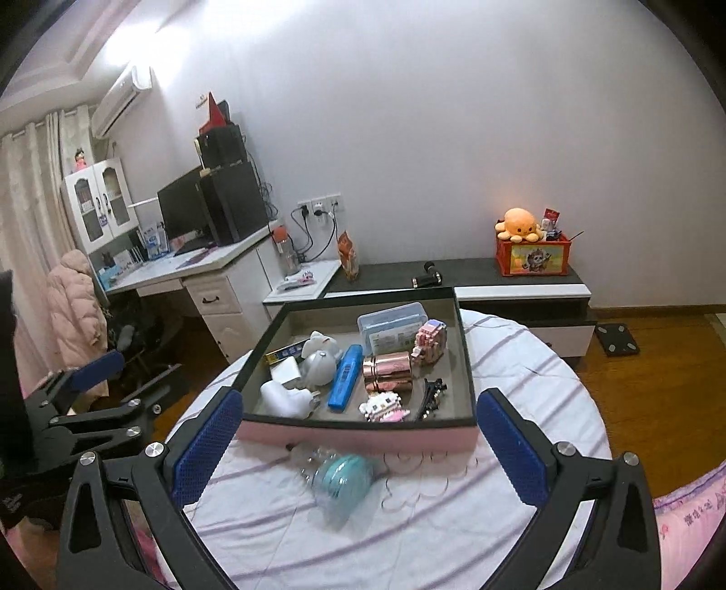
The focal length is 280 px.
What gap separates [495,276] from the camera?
109.1 cm

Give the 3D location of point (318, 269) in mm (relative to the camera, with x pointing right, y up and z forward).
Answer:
(-202, 216, 1427)

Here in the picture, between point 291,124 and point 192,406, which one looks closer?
point 192,406

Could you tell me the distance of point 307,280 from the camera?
130.9 cm

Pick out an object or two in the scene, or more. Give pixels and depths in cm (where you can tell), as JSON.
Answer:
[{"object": "teal-capped bottle", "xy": [336, 481], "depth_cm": 20.8}, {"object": "copper canister", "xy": [387, 372], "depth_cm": 30.8}, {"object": "floor", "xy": [658, 381]}, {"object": "tablecloth", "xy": [522, 390], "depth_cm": 27.6}]

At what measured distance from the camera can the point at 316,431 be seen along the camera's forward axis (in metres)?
0.25

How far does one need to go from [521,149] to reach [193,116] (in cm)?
181.9

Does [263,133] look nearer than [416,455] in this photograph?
No

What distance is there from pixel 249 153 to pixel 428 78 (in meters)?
0.97

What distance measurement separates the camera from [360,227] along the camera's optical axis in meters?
1.37

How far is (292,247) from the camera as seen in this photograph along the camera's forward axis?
1.44 meters

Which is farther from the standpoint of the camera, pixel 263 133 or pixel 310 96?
pixel 263 133

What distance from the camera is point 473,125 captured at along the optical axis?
948mm

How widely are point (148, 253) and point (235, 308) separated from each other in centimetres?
147.0

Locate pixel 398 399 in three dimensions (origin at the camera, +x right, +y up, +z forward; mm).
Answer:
(43, -94, 288)

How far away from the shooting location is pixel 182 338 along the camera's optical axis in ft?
6.81

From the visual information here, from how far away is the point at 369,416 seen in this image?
0.28 m

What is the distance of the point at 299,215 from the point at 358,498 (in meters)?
1.40
